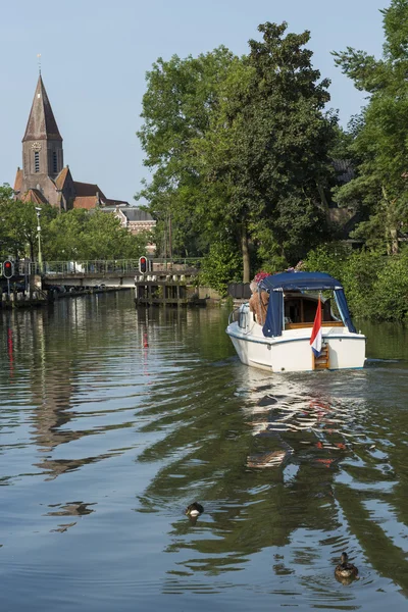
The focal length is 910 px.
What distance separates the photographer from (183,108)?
69625 millimetres

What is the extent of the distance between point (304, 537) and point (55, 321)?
47.0 meters

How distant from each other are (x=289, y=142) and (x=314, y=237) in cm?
629

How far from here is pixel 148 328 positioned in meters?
44.4

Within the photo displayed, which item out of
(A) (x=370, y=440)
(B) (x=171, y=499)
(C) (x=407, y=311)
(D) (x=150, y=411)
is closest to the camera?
(B) (x=171, y=499)

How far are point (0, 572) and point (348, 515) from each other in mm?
3398

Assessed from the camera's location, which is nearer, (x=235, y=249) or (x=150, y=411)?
(x=150, y=411)

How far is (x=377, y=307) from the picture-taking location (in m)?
41.1

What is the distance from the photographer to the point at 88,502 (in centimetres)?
1017

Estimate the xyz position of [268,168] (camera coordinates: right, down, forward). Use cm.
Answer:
(371, -787, 5225)

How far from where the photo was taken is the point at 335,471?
1098cm

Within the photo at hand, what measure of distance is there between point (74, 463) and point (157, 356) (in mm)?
16192

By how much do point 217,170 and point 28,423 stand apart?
1695 inches

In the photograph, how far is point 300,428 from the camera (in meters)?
14.2

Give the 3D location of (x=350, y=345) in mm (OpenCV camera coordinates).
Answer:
(3396, 911, 21141)

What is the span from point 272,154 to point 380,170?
6.25 m

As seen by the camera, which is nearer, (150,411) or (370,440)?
(370,440)

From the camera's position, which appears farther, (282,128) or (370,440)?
(282,128)

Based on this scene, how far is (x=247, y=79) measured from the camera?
57188 mm

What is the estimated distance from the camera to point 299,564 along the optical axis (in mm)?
7781

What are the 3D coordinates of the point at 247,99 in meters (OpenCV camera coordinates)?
(2.69, -12.83, 56.59)

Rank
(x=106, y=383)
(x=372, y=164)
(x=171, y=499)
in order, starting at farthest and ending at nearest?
(x=372, y=164)
(x=106, y=383)
(x=171, y=499)

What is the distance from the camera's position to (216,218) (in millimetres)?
64250
